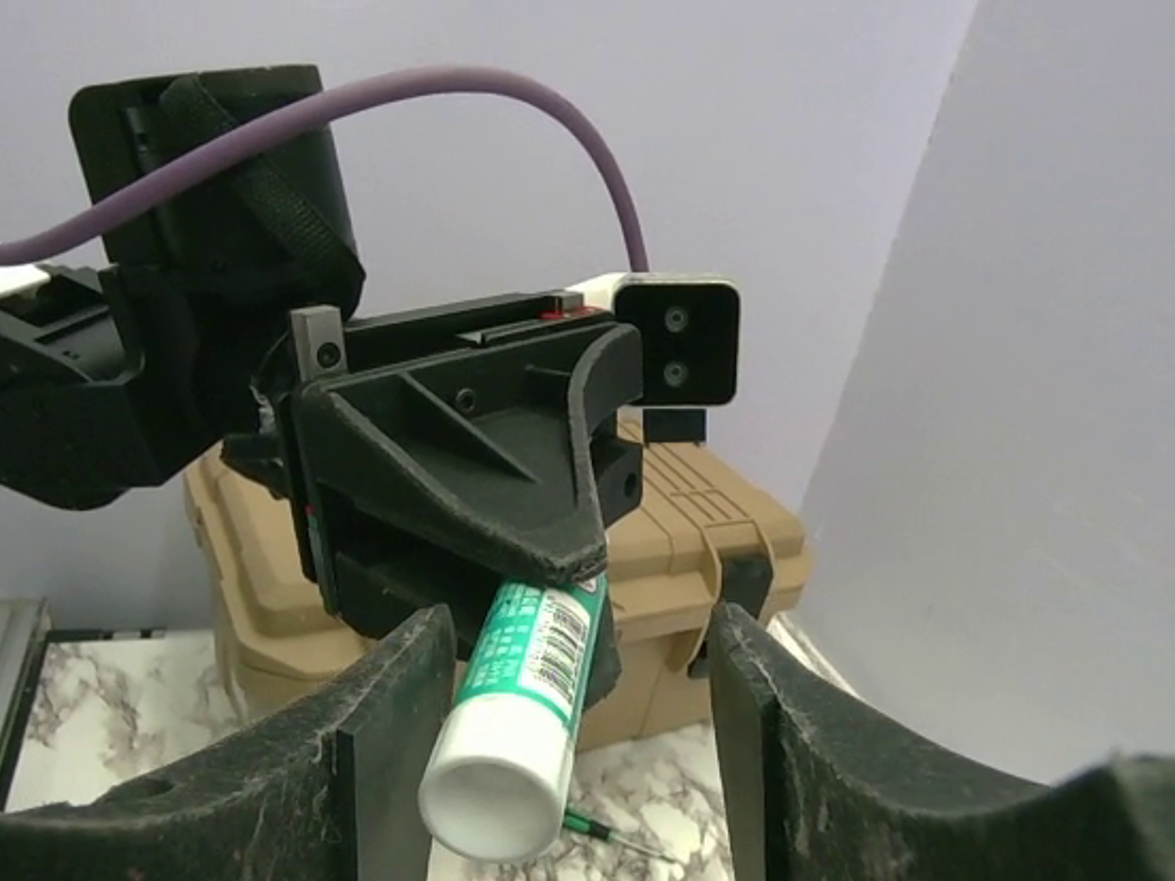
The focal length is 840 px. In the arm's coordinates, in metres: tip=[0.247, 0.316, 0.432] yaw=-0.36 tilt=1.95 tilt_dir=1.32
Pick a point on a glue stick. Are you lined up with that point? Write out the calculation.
Glue stick: at (494, 782)
Spot straight below the gripper: (580, 626)
Offset right in the picture: about -0.011 m
Offset up in the picture: about -0.045 m
Picture right, in the arm's axes = (cos(yaw), sin(yaw)) = (cos(-0.36), sin(-0.36)) = (0.936, -0.352)
Picture up, in the arm's axes = (-sin(yaw), cos(yaw)) = (0.352, 0.936)
Move = offset right * picture right + offset up * picture up = -0.011 * (0.936, -0.352) + (-0.045) * (0.352, 0.936) = (-0.026, -0.038) m
Goal = tip + move = (0.247, 0.316) + (-0.026, -0.038) = (0.221, 0.278) m
Length of the move = sqrt((-0.026)^2 + (-0.038)^2) = 0.046 m
Lined up (within 0.02 m)? 0.046 >= 0.02, so no
